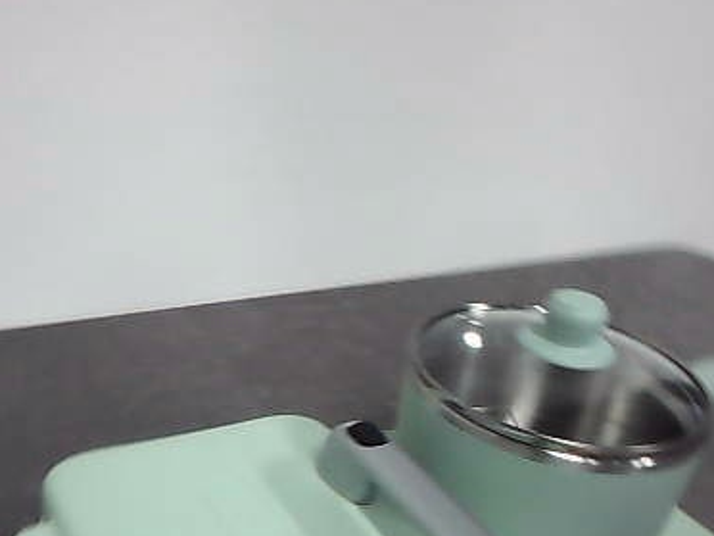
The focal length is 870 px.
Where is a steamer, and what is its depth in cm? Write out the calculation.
Location: (559, 473)
Opposite edges: (409, 365), (677, 503)
Apparent span = √((677 - 409)² + (503 - 365)²) = 301 px
Physical span ≈ 14.9 cm
Distance = focal length · physical span / apparent span = 870 · 14.9 / 301 = 43.1 cm
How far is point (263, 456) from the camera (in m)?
0.467
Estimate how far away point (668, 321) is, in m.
0.915
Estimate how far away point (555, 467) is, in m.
0.401
